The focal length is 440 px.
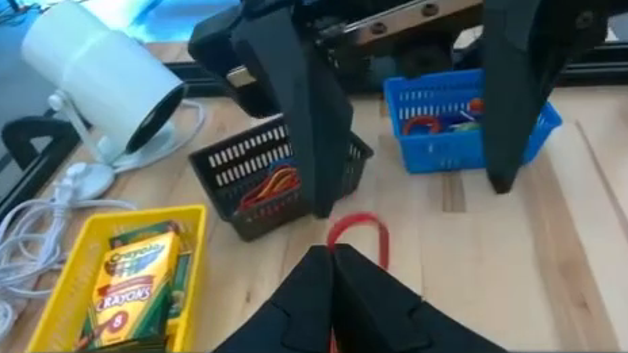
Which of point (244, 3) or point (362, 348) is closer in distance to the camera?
point (362, 348)

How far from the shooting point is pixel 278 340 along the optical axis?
60 mm

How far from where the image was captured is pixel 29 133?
564 millimetres

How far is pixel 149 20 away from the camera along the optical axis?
3.063 meters

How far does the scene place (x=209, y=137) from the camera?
56.1 cm

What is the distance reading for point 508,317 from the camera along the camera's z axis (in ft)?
1.113

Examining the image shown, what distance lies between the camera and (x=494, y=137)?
115 mm

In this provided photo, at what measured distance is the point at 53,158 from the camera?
1.782 ft

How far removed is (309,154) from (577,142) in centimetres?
43.6

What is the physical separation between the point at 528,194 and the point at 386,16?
0.327 m

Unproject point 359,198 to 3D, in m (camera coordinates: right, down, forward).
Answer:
(0.046, 0.022, 0.450)

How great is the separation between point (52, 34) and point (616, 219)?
57.3cm

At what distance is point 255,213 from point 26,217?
0.875ft

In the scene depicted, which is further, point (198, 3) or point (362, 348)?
point (198, 3)

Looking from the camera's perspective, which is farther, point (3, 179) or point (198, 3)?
point (198, 3)

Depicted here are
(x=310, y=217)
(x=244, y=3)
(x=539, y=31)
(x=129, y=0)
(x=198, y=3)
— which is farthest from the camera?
(x=129, y=0)

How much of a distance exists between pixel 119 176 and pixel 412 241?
349 millimetres

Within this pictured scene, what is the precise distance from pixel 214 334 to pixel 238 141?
0.201 metres

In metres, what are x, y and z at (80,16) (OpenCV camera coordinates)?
(-0.251, -0.172, 0.461)

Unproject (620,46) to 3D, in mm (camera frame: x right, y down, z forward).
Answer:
(378, -160, 558)

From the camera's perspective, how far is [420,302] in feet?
0.245

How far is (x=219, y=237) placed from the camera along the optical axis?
43.1 centimetres

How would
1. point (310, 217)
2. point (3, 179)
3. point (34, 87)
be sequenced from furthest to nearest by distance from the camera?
point (34, 87)
point (3, 179)
point (310, 217)
